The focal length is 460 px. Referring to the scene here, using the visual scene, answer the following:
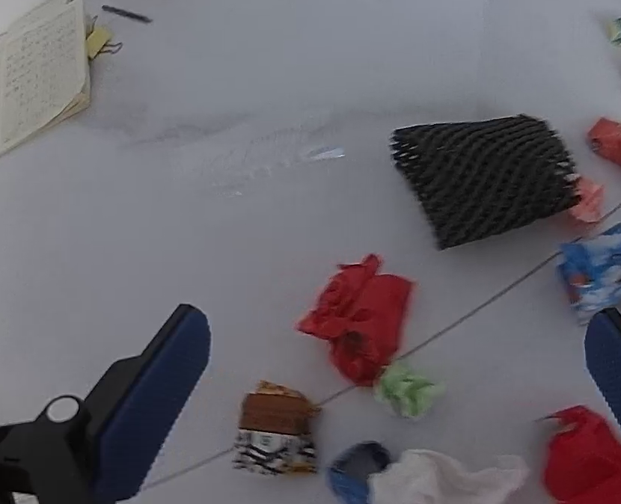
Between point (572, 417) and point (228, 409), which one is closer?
point (572, 417)

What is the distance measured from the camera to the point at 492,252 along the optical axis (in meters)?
0.31

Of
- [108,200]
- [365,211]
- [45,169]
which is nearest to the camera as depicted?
[365,211]

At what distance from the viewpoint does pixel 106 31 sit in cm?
54.0

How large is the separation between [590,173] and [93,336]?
1.413 feet

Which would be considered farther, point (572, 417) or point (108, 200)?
point (108, 200)

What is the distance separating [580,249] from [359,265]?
5.77 inches

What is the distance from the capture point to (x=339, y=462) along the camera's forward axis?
0.24 m

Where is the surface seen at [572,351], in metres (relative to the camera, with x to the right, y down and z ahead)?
(0.171, 0.072, 0.268)

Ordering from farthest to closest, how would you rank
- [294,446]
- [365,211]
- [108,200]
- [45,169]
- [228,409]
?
[45,169], [108,200], [365,211], [228,409], [294,446]

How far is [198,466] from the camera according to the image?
28.5 centimetres

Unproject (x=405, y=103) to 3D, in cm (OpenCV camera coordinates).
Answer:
(8.4, -13.3, 39.2)

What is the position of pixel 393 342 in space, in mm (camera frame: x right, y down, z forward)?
(52, 60, 291)

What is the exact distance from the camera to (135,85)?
48.2cm

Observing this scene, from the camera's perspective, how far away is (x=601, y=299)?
0.25 m

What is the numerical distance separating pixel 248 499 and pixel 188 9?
1.849 feet

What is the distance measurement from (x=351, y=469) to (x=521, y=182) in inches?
8.60

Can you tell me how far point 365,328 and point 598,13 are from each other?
46.5cm

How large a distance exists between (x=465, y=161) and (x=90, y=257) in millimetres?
325

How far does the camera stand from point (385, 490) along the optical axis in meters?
0.22

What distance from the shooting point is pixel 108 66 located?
0.52 meters

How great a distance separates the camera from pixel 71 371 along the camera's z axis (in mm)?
335

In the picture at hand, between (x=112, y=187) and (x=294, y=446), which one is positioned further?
(x=112, y=187)
